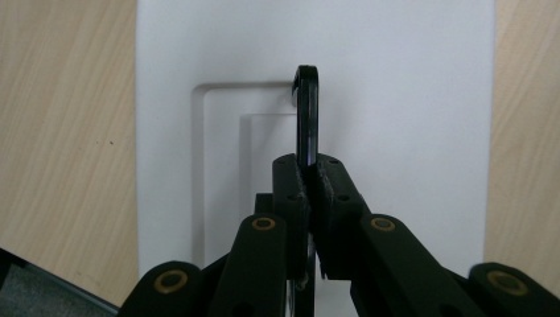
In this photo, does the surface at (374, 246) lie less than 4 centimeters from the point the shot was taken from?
no
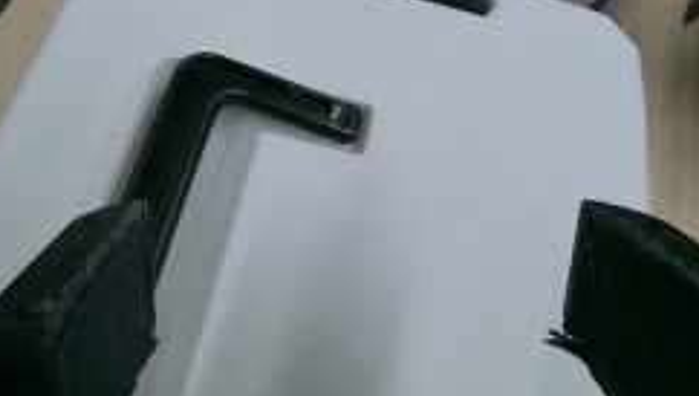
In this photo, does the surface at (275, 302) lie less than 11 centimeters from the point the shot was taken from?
no
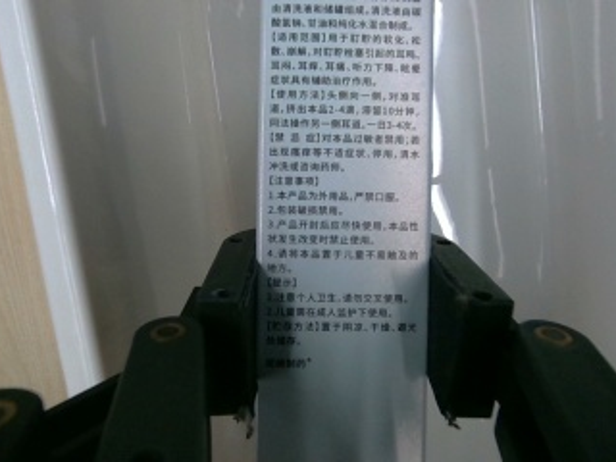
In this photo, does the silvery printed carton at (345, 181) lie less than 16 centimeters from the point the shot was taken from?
yes
